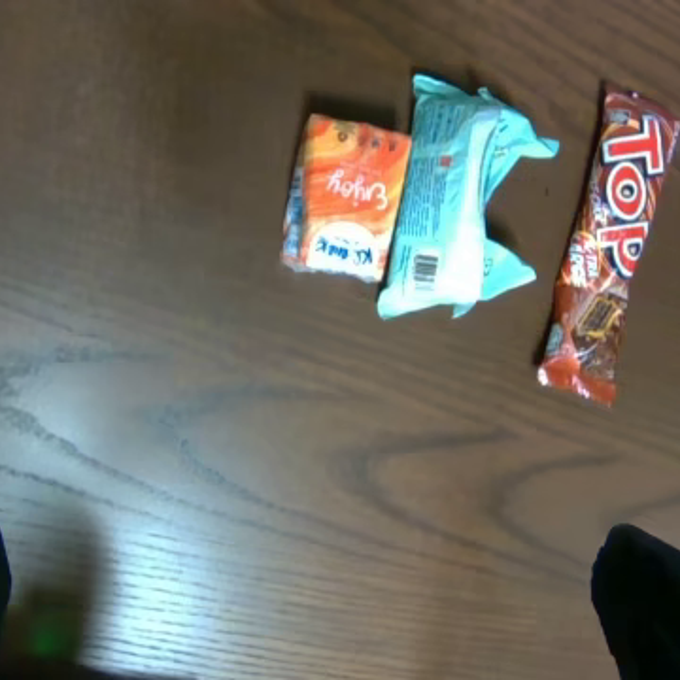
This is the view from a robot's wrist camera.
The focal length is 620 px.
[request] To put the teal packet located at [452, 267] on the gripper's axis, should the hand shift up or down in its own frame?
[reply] down
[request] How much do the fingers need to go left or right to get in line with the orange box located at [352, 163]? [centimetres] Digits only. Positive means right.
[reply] 2.6
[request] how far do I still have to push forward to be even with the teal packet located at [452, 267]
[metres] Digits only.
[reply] 0.228
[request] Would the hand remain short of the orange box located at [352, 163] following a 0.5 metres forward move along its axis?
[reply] No
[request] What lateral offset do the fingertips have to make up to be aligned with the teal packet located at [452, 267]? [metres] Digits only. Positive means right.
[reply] 0.078
